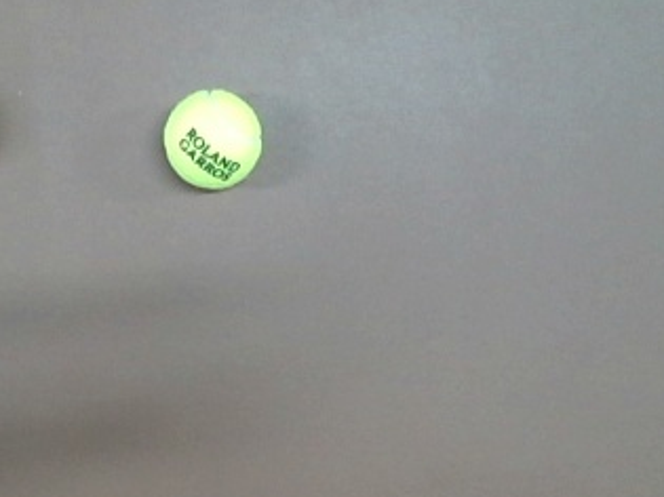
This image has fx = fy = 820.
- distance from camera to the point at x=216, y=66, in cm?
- around 60.2 cm
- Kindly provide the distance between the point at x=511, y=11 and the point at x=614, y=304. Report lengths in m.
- around 0.233 m
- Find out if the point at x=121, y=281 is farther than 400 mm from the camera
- yep
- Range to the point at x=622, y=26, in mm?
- around 633 mm
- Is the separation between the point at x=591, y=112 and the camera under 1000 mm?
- yep
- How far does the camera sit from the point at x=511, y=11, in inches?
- around 24.5 in
